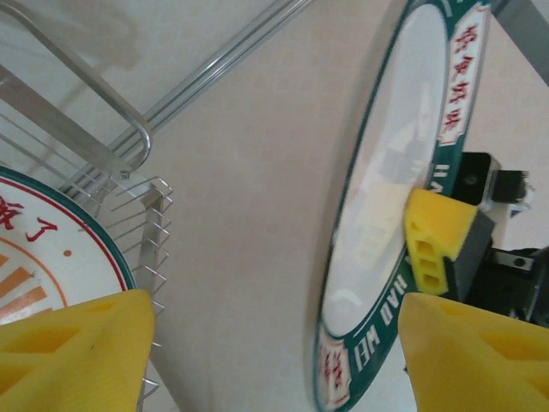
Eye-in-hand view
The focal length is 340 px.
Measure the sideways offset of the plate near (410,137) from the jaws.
right 6.7 cm
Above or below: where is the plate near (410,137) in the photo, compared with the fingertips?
above
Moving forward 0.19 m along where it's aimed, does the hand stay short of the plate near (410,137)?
no
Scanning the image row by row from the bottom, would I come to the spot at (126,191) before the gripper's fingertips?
no
